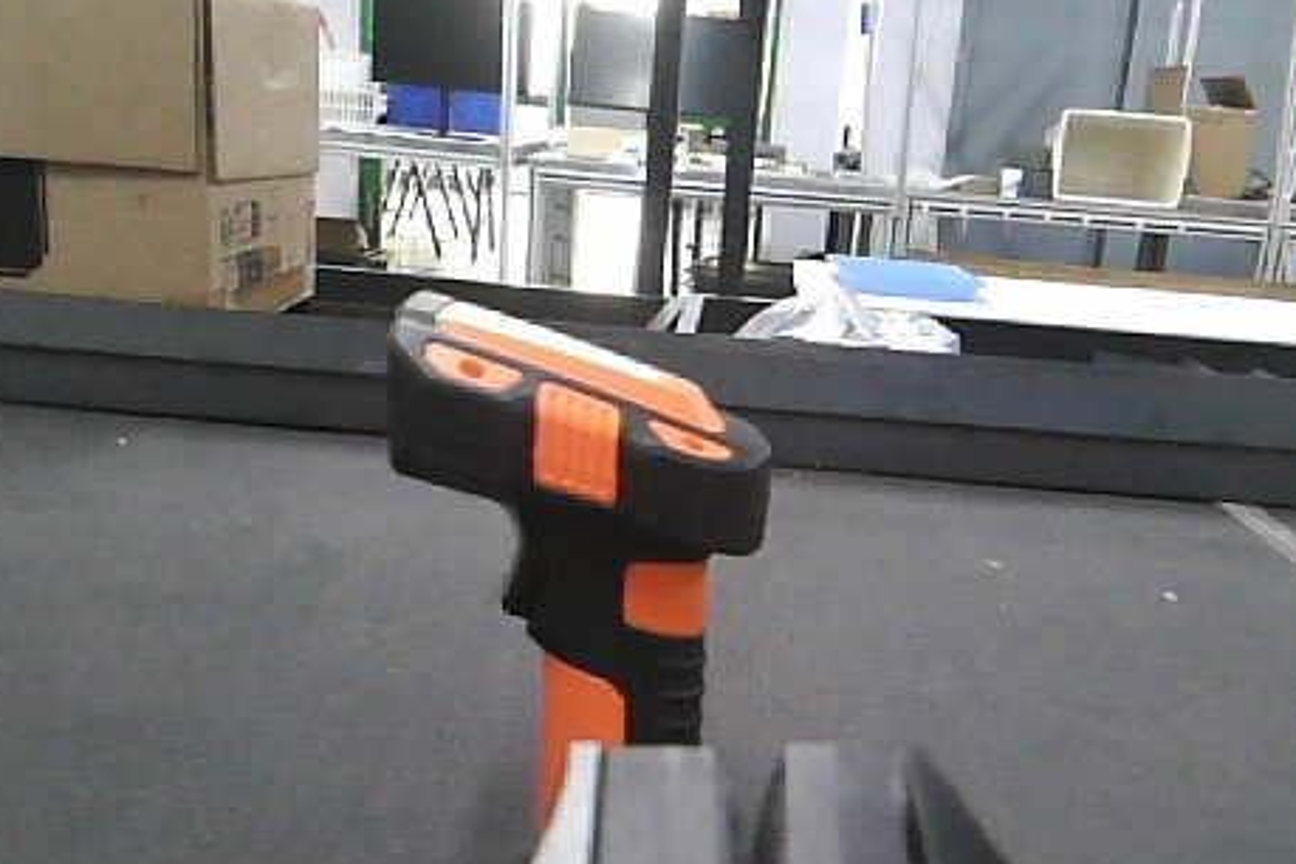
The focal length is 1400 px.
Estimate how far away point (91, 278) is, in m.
0.977
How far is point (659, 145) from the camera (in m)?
1.991
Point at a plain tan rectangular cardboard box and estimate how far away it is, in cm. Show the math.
Location: (136, 232)
Edges: (78, 291), (83, 167)
Size in pixels = sqrt((83 - 78)**2 + (291 - 167)**2) = 124 px
Physical size ~ 8.5 cm
Depth = focal length * physical size / size in pixels = 1400 * 8.5 / 124 = 96.0 cm
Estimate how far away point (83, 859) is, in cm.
44.0
